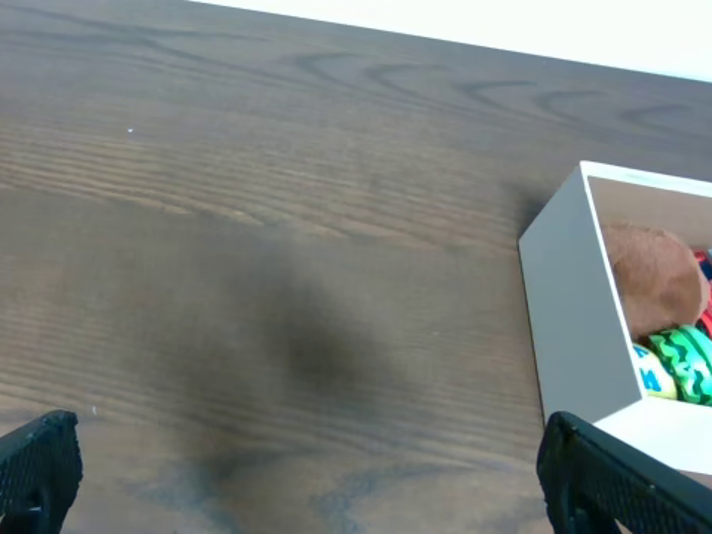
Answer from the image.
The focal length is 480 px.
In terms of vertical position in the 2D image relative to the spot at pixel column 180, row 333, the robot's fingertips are further down.
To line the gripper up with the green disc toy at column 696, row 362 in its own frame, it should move 24.6 cm right and 11.2 cm down.
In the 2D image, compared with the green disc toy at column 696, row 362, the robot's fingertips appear lower.
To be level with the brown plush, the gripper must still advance 21.4 cm.
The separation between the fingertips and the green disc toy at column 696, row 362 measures 32.0 cm.
